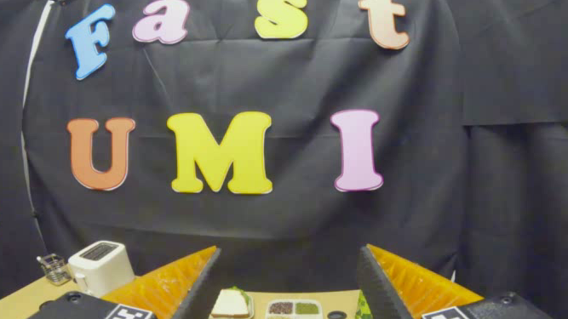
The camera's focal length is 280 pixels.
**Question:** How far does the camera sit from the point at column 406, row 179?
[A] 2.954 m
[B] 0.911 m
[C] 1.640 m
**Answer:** [B] 0.911 m

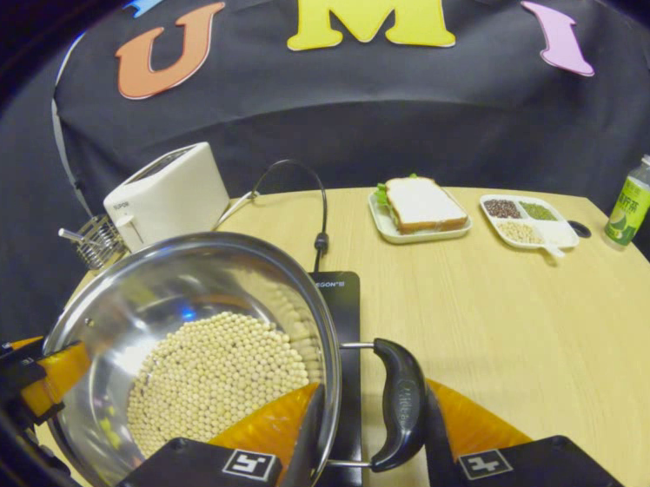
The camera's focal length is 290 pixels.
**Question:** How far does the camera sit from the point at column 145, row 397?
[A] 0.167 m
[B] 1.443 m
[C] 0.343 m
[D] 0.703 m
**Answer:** [A] 0.167 m

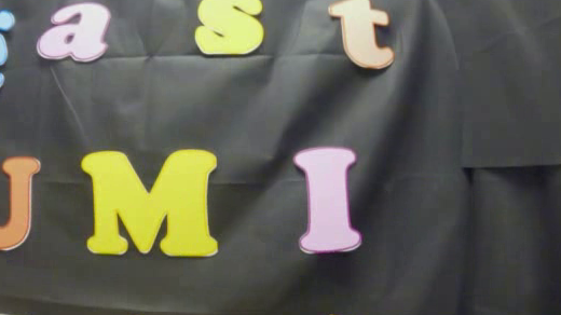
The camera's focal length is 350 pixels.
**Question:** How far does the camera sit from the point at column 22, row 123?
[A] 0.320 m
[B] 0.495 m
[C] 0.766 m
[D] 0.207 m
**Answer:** [C] 0.766 m

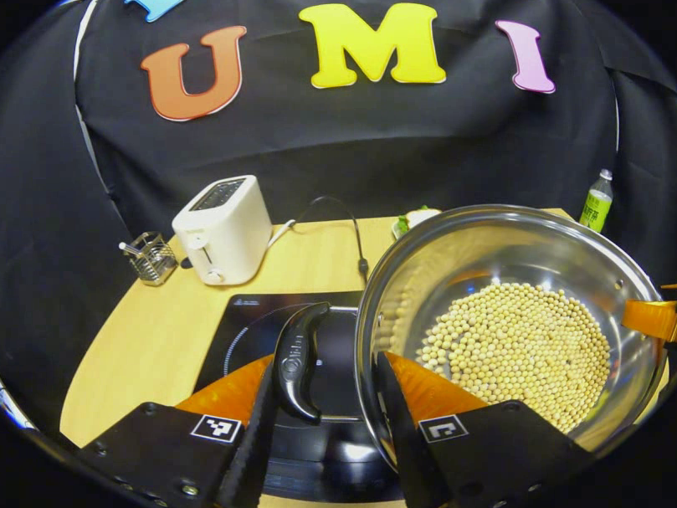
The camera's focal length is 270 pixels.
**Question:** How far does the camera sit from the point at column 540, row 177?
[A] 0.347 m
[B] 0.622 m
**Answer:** [B] 0.622 m

